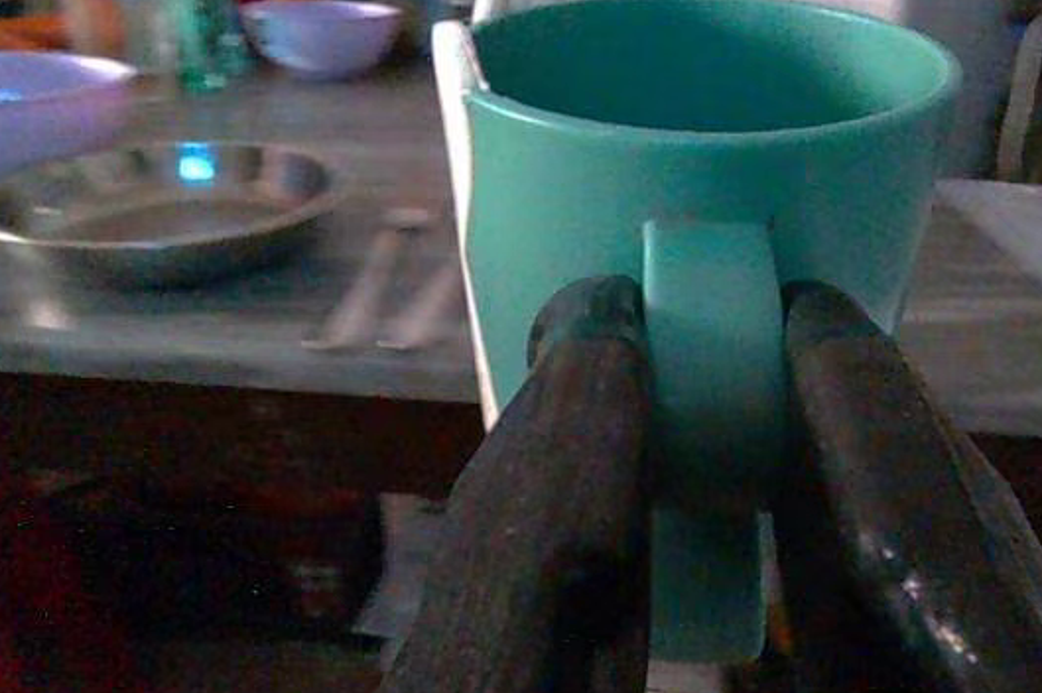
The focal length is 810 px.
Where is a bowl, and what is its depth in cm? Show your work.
Location: (325, 40)
Endpoints: (251, 39), (394, 39)
Span in pixels = 394 - 251 = 143 px
True span ≈ 13.4 cm
Distance from the camera = focal length · true span / span in pixels = 810 · 13.4 / 143 = 75.9 cm
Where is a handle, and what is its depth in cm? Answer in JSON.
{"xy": [889, 495], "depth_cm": 6.0}
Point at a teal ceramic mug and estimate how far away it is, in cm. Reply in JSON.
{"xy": [710, 148], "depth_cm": 9.0}
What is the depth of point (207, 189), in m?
0.438
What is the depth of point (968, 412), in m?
0.326
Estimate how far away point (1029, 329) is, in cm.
38.5
